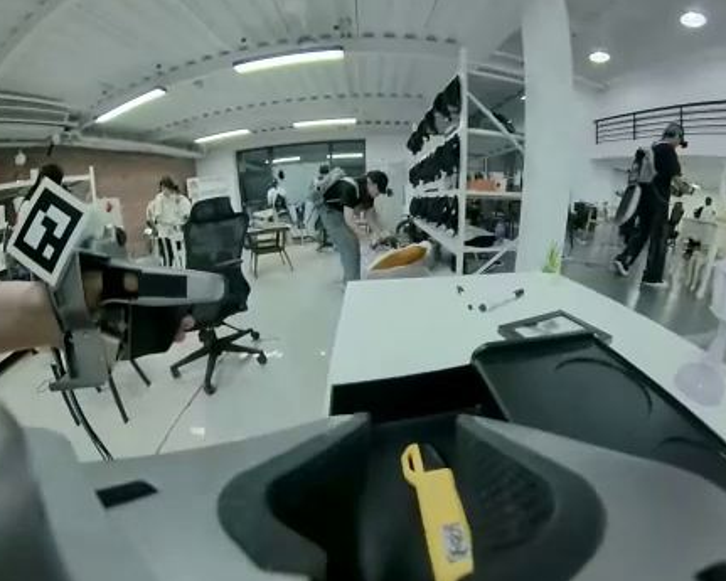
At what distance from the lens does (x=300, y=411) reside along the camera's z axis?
4.309ft

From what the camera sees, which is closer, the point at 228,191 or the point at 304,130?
the point at 304,130

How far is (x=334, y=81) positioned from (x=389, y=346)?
15.286 ft

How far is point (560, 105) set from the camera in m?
1.09

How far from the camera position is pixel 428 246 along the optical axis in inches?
107.85

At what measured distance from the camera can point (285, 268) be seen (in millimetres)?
4069

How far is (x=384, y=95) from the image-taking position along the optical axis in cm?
391.5

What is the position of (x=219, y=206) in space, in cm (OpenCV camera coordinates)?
(-105.6, -60.2, 175.5)

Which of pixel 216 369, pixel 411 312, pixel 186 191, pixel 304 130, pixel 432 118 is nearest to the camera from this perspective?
pixel 411 312

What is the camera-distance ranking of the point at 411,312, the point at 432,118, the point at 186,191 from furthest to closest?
the point at 186,191
the point at 432,118
the point at 411,312

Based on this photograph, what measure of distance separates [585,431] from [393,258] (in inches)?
102.92

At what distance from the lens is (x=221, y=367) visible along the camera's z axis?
1679 millimetres

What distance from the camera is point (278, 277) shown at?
3.66 m

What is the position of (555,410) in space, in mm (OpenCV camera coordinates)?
(130, 85, 136)

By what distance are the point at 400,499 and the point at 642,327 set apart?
19.99 inches

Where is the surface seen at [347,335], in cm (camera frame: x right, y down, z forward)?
(-2.5, 7.3, 40.8)

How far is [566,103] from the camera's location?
42.15 inches

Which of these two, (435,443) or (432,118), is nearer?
(435,443)

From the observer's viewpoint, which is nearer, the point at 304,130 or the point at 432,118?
the point at 432,118

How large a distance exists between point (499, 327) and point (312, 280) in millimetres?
3209

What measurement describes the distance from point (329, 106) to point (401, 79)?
1.72m

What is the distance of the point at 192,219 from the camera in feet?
5.74

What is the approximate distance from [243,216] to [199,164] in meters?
5.96
